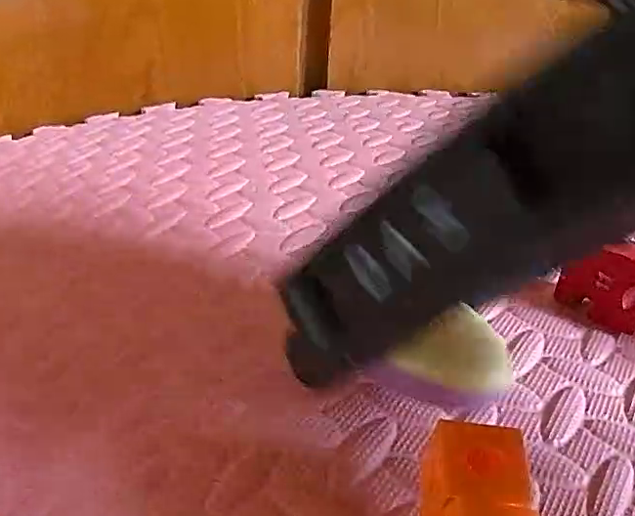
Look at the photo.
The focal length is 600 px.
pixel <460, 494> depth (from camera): 11 centimeters
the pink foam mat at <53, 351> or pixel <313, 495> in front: pixel <313, 495>
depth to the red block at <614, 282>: 20 centimeters
